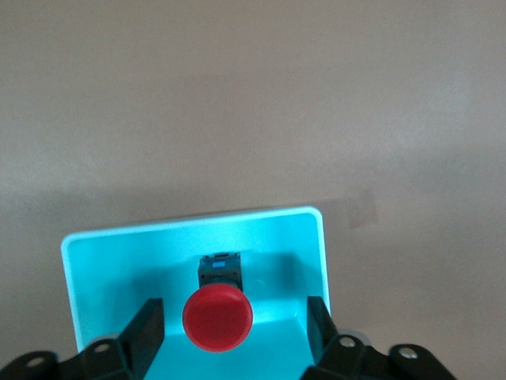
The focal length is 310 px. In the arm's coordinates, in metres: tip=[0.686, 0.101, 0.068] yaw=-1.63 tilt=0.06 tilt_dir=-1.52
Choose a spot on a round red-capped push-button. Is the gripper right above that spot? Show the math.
Round red-capped push-button: pixel (217, 313)
Where the gripper would land: (236, 309)
Error right in the image ≈ -0.010 m
Error up in the image ≈ -0.001 m
Image right, in the arm's axes = (cos(yaw), sin(yaw)) = (cos(-1.63), sin(-1.63)) = (-0.059, -0.998)
Image up, in the arm's axes = (-sin(yaw), cos(yaw)) = (0.998, -0.059)
Move = error right × image right + error up × image up = -0.010 × (-0.059, -0.998) + (-0.001) × (0.998, -0.059) = (0.000, 0.010) m
New position = tip + move = (0.686, 0.101) + (0.000, 0.010) = (0.686, 0.111) m
Distance to move = √(0.000² + 0.010²) = 0.010 m
Lined up (within 0.02 m)? 0.010 < 0.02, so yes
